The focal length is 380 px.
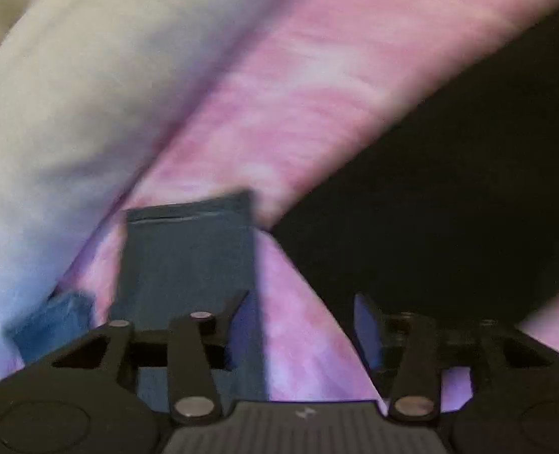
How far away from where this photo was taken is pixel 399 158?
0.228m

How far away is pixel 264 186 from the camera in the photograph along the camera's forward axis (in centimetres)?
26.8

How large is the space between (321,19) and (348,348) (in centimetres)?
25.1

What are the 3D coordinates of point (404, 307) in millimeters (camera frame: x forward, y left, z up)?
(205, -71, -47)

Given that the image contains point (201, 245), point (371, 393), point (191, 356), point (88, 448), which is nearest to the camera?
point (88, 448)

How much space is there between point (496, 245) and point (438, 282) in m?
0.040

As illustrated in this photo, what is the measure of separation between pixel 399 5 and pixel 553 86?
0.130 m

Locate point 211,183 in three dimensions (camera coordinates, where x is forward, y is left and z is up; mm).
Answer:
(290, 54, 34)

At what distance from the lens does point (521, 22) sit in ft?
0.642

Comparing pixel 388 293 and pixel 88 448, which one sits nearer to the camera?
pixel 88 448

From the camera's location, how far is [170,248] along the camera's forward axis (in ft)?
0.955

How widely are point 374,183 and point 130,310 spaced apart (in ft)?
0.709

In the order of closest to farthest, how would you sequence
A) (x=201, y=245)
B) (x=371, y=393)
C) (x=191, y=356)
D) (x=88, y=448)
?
(x=88, y=448), (x=191, y=356), (x=371, y=393), (x=201, y=245)

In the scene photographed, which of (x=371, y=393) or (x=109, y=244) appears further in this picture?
(x=109, y=244)

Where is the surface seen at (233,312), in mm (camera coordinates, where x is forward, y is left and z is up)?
(116, 15, -27)

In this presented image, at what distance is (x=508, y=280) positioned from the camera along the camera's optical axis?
0.587ft

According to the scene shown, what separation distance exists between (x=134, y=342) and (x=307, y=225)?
0.168 meters

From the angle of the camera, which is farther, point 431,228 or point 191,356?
point 431,228

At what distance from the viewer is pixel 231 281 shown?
0.851ft

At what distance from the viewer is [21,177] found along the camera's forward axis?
0.942ft

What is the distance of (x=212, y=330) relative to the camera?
0.108 m

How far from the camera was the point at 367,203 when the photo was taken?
0.763 ft

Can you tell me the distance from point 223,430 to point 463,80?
0.808ft
